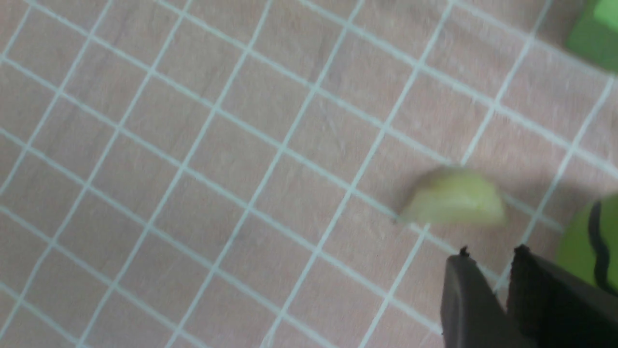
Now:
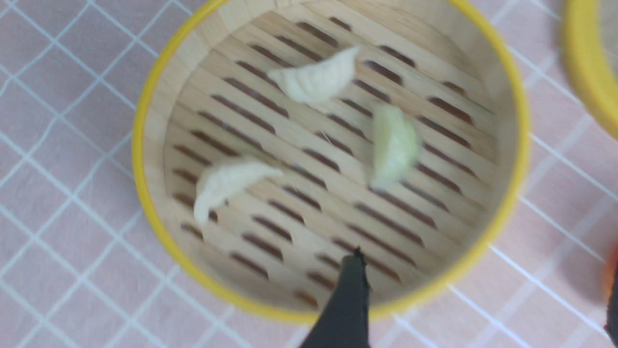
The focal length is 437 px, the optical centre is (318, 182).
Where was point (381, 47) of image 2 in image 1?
out of view
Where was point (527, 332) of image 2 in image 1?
out of view
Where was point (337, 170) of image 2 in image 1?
out of view
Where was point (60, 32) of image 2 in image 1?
out of view
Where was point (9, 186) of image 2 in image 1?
out of view
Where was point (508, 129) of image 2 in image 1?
out of view
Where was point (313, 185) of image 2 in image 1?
out of view
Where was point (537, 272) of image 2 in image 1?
out of view
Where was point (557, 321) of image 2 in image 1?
out of view
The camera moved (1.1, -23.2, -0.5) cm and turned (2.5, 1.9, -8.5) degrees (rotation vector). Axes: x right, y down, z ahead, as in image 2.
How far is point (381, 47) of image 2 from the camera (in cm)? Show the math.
Same point in image 1: out of view, so can't triangulate
Depth ~ 27.7 cm
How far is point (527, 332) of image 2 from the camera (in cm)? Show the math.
Same point in image 1: out of view, so can't triangulate
Depth ~ 28.5 cm
